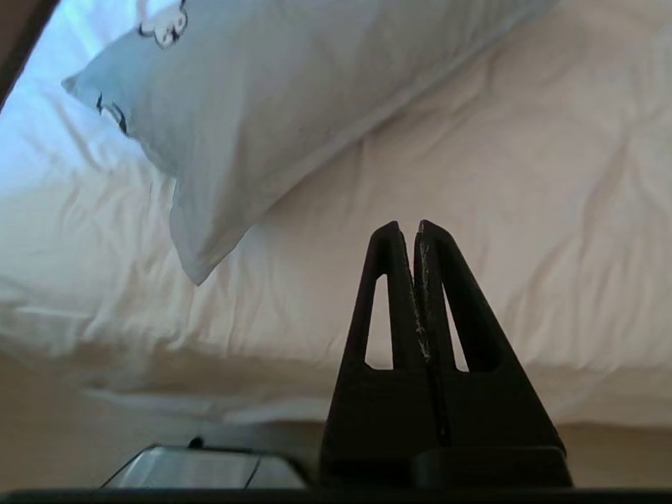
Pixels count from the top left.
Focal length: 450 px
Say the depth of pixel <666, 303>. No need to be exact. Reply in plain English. The camera sees pixel <666, 303> at a depth of 0.41 m.
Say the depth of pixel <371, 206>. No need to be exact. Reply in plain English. The camera sees pixel <371, 206> at a depth of 0.51 m.
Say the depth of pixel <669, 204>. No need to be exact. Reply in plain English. The camera sees pixel <669, 204> at a depth of 0.45 m.
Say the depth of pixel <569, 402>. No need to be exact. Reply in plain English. The camera sees pixel <569, 402> at a depth of 0.46 m.
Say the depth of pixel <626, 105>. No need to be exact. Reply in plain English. The camera sees pixel <626, 105> at a depth of 0.52 m.
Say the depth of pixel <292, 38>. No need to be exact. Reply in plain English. The camera sees pixel <292, 38> at a depth of 0.42 m.
